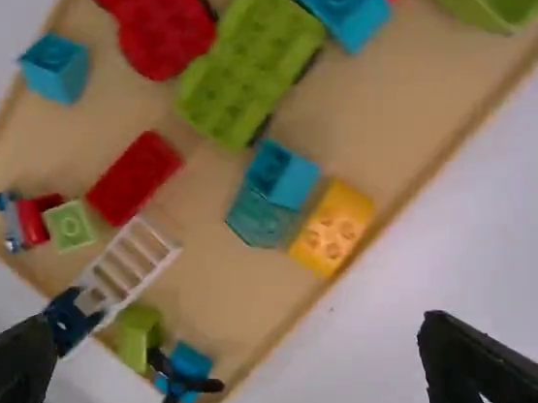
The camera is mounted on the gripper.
fingertip-to-red brick at (133, 177) lateral offset: 71 millimeters left
fingertip-to-orange-yellow brick at (332, 229) lateral offset: 60 millimeters right
L/R of the brown tray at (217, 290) w.r.t. gripper: Left
end effector tip to the teal brick at (274, 187) distance: 143 millimeters
the red brick at (133, 177) distance along gripper axis: 168 millimeters
the brown tray distance along gripper axis: 155 millimeters
